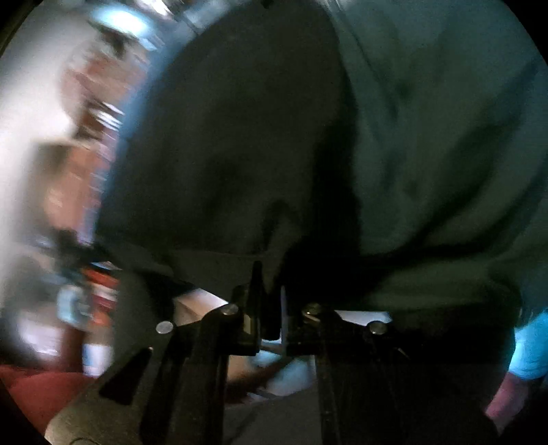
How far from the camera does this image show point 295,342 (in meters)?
0.07

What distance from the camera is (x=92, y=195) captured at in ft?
3.66

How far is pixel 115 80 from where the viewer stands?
1214 millimetres

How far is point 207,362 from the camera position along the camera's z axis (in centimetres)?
5.4

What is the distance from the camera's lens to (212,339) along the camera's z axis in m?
0.07

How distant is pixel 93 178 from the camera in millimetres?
1118

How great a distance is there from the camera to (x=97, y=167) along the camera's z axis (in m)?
1.14
